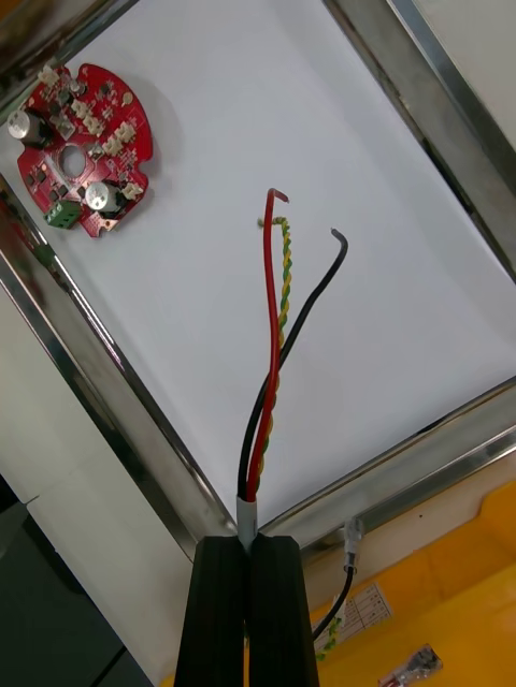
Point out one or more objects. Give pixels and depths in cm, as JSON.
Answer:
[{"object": "yellow bins", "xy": [473, 602], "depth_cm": 19.2}, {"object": "circuit board", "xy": [80, 146], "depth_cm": 24.2}]

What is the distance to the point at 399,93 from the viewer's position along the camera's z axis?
0.738ft

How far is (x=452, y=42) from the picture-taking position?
0.225 metres

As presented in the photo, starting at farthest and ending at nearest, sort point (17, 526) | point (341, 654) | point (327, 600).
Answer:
point (17, 526) > point (327, 600) > point (341, 654)

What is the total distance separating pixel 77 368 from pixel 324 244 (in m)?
0.156

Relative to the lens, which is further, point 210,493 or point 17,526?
point 17,526

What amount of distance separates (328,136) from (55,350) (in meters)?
0.194

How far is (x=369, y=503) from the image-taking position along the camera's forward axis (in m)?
0.228

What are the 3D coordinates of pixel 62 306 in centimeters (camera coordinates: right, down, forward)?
(-10.9, -2.2, 24.9)

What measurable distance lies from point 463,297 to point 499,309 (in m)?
0.020

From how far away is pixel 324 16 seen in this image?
0.750ft

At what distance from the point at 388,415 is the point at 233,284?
0.119m

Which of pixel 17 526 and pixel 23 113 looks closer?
pixel 23 113

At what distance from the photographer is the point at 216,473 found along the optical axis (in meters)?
0.263

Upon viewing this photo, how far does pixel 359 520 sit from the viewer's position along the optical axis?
22.6 cm

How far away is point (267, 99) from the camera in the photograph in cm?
23.7

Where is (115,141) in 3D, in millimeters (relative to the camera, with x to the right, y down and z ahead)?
(-74, -113, 234)

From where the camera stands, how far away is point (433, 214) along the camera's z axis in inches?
9.18
